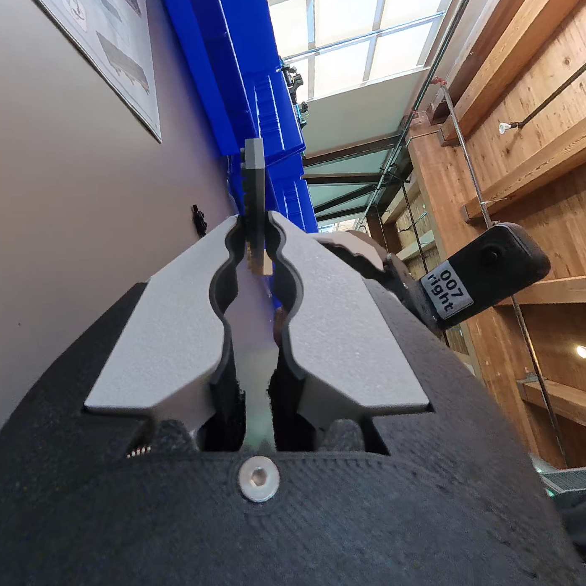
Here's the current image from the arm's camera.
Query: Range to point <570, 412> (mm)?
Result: Roughly 4006 millimetres from the viewpoint.
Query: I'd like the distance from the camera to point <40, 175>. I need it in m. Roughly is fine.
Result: Close to 0.10 metres.
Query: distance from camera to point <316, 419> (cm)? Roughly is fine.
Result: The depth is 8 centimetres.
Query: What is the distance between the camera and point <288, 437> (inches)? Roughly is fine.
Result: Estimated at 14 inches.
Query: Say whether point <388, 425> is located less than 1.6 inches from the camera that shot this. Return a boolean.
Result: false
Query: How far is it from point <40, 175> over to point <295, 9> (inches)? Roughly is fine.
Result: That's roughly 151 inches.
